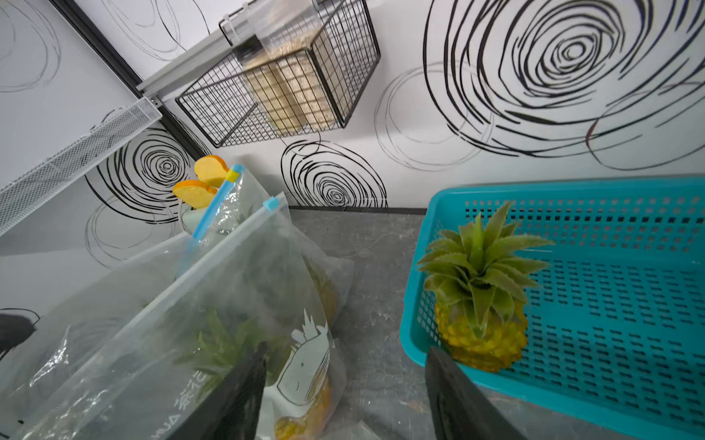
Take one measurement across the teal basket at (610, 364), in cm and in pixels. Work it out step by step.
Real size: about 26.2 cm
Edges: (552, 183), (552, 409)
Size in pixels = 409 - 183 = 226 px
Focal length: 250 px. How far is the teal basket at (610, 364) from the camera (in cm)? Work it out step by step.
Depth = focal length * real size / size in pixels = 250 * 26.2 / 226 = 29.0 cm
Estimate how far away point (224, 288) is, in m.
0.23
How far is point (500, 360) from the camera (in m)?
0.27
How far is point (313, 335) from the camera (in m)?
0.30
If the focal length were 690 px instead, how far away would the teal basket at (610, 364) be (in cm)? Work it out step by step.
Depth = focal length * real size / size in pixels = 690 * 26.2 / 226 = 80.0 cm
